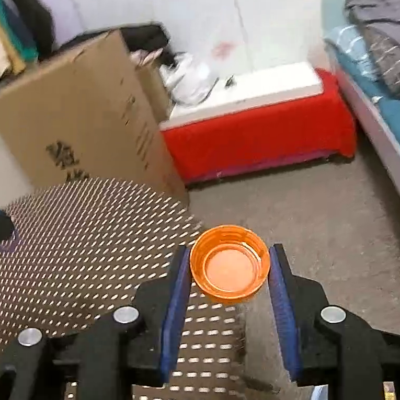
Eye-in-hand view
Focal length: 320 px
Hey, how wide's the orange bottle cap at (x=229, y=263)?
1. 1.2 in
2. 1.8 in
1.
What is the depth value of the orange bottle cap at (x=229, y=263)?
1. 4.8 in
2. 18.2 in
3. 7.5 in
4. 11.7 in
1.
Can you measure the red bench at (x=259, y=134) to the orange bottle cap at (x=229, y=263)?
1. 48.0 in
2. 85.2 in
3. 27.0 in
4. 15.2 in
1.
